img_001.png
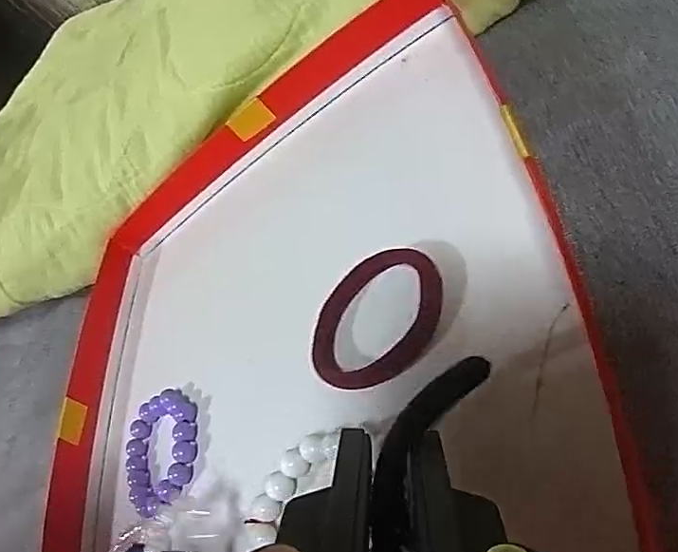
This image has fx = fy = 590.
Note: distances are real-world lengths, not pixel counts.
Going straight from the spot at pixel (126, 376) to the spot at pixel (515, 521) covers 24.4 centimetres.
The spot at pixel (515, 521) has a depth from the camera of 13.2 centimetres.
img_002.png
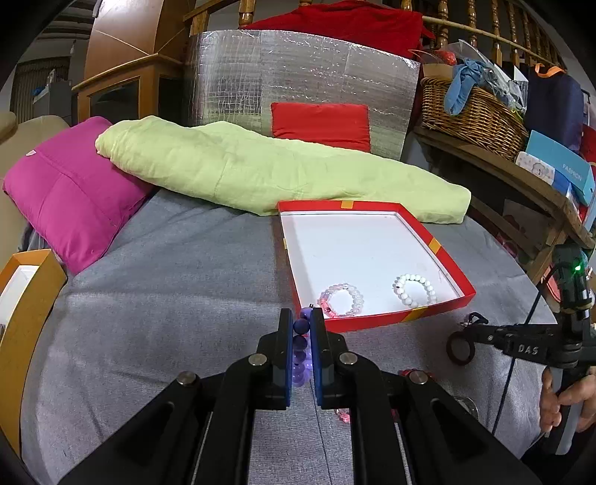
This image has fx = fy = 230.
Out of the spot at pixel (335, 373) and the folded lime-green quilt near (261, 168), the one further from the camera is the folded lime-green quilt near (261, 168).
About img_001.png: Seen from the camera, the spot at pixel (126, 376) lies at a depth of 31.2 centimetres.
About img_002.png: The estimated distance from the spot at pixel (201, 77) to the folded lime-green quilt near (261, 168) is 72.8 centimetres.
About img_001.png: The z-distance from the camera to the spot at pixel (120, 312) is 35.1 centimetres.
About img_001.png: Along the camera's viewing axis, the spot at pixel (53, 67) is 57.7 centimetres out.
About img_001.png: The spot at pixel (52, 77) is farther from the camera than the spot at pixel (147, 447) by 29.9 centimetres.
